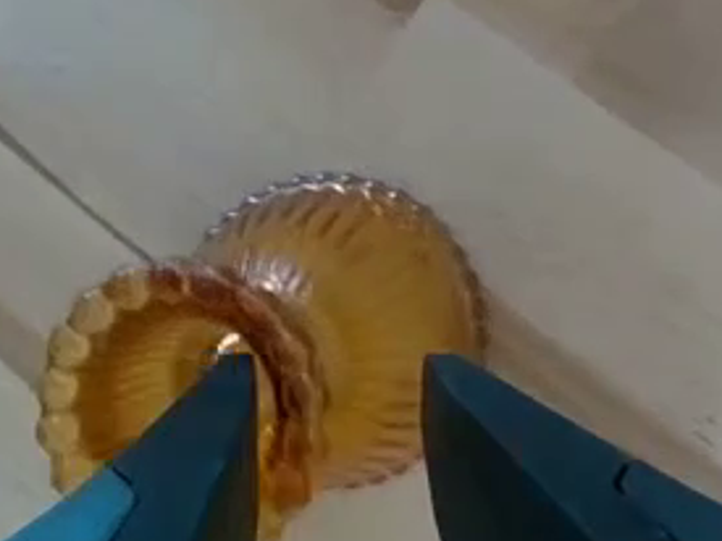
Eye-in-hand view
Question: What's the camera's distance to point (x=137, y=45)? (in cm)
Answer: about 19.9 cm

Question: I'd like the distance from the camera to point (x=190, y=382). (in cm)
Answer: about 10.8 cm

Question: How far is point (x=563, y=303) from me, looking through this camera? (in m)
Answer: about 0.184 m

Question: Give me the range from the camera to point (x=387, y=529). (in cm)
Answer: about 19.3 cm

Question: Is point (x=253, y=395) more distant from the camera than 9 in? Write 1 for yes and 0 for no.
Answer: 0

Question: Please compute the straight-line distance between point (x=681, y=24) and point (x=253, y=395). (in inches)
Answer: about 5.2 in

